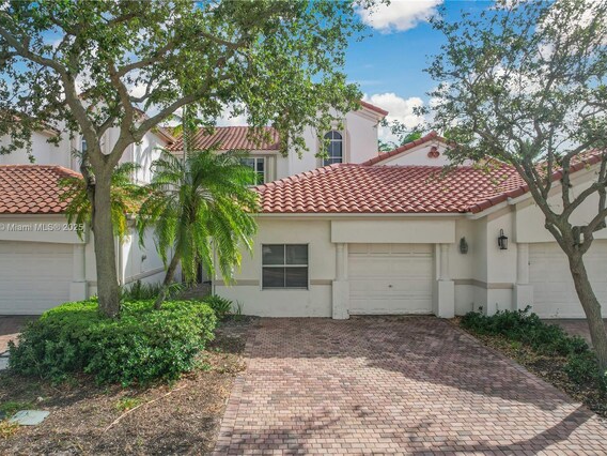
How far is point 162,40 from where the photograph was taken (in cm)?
849

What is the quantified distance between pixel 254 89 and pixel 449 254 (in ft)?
25.2

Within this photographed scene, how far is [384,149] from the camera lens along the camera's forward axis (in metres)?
46.4

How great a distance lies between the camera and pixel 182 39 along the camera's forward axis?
776 centimetres

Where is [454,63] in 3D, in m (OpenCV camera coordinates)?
(2.94, -3.20, 8.30)

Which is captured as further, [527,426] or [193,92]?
[193,92]

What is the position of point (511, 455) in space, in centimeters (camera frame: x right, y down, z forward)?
(246, 269, 507)

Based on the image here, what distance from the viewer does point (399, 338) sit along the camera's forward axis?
398 inches

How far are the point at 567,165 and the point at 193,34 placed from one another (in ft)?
23.9

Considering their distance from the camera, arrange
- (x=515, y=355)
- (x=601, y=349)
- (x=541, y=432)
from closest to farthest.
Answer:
(x=541, y=432), (x=601, y=349), (x=515, y=355)

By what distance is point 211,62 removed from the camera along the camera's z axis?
8.12 m

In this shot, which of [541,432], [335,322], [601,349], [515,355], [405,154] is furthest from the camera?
[405,154]

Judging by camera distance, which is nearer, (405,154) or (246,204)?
(246,204)

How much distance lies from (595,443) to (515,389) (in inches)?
67.6

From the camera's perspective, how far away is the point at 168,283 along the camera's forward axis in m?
8.89

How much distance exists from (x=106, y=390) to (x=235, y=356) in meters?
2.63

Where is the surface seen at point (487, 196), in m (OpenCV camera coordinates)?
(5.54, -0.95, 12.85)

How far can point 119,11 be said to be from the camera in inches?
302

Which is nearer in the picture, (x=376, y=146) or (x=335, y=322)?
(x=335, y=322)

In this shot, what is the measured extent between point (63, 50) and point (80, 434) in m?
6.81

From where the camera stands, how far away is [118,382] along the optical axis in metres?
6.81

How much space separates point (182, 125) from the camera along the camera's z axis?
31.1ft

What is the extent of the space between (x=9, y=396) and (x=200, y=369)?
2.99 metres
